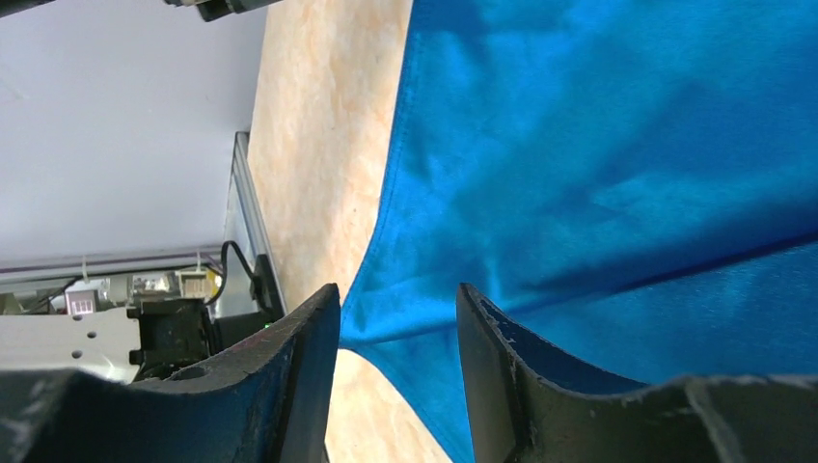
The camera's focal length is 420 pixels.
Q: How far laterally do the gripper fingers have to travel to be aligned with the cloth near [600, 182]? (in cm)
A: Something like 6.3 cm to the right.
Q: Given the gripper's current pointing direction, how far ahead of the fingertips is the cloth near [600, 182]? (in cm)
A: 1.5 cm along the approach axis.
